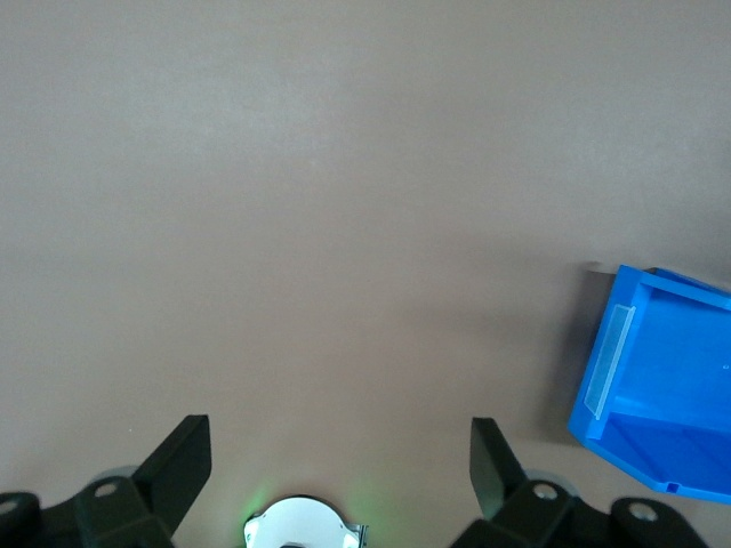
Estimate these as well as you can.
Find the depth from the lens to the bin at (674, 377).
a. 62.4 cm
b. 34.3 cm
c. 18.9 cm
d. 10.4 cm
a
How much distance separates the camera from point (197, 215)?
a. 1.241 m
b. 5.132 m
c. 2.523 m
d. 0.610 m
d
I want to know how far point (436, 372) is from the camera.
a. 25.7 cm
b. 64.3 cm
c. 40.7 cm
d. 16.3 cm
b
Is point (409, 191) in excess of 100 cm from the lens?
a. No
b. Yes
a
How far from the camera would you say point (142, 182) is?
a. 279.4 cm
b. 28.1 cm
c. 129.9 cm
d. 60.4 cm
d
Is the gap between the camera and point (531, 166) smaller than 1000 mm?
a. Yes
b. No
a
